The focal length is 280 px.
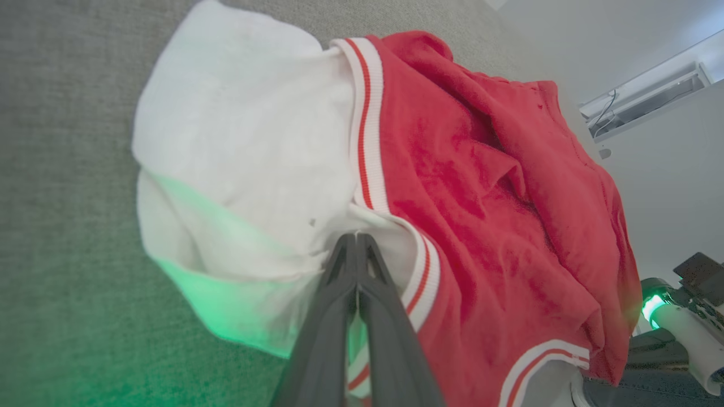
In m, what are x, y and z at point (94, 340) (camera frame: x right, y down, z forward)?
(-0.069, 0.032, 0.068)

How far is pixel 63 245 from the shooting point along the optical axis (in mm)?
67

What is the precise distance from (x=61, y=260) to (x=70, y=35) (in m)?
0.07

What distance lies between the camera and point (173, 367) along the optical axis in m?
0.08

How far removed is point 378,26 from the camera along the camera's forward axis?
0.18 m

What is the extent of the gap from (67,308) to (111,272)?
0.01m

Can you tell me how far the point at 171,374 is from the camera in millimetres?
77

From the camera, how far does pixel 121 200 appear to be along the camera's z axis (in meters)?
0.08

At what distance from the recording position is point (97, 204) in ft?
0.24

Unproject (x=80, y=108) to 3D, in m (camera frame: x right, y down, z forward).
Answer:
(-0.082, -0.031, 0.076)

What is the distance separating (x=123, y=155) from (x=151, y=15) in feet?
0.18

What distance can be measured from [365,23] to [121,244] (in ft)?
0.58

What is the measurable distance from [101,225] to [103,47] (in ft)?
0.19

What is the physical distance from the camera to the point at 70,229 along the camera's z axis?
0.07m

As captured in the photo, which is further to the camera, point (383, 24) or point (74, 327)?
point (383, 24)

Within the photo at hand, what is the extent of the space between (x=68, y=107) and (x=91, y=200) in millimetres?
29

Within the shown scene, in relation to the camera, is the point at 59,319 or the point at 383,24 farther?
the point at 383,24

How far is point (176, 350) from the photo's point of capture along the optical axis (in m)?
0.08

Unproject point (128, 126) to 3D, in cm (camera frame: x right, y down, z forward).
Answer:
(-7.1, -2.7, 8.2)

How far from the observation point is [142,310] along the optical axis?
0.248ft

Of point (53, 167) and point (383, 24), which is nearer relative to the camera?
point (53, 167)
